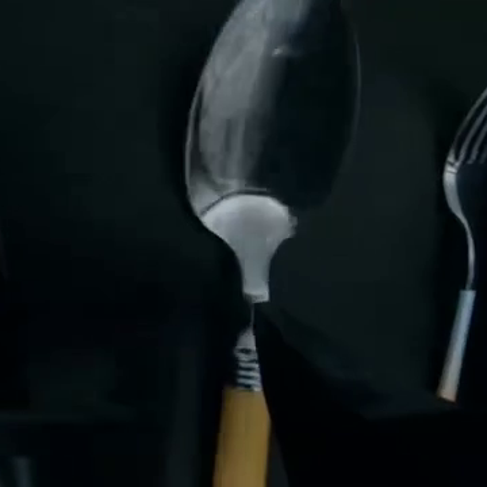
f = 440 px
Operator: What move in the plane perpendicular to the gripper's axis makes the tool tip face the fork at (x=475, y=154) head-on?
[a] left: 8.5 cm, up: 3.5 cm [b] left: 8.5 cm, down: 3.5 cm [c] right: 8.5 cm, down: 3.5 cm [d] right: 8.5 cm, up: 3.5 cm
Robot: d
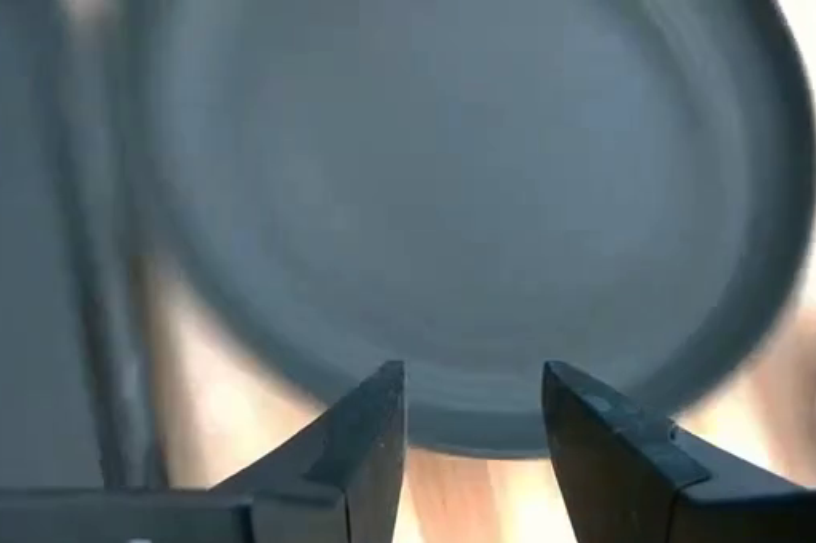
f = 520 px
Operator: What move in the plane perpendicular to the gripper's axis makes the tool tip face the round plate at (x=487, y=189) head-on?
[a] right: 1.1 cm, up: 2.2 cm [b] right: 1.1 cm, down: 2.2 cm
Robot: a
